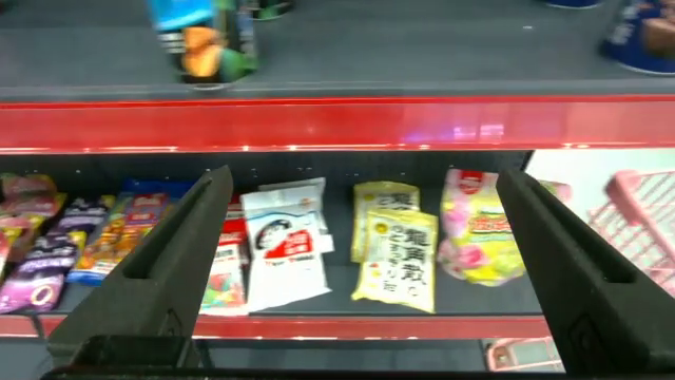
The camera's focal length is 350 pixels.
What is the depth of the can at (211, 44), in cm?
25.6
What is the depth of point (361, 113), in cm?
26.4
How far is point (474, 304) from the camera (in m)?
0.587
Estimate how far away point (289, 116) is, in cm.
26.6
